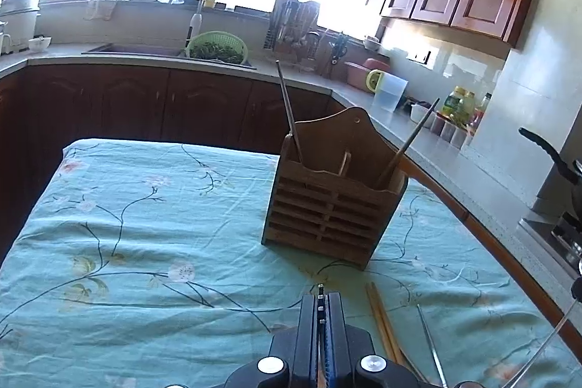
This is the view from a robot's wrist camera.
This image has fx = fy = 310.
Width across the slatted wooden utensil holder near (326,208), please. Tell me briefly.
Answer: About 0.144 meters across.
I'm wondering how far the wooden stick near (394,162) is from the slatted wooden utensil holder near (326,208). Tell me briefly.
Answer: Looks like 0.107 meters.
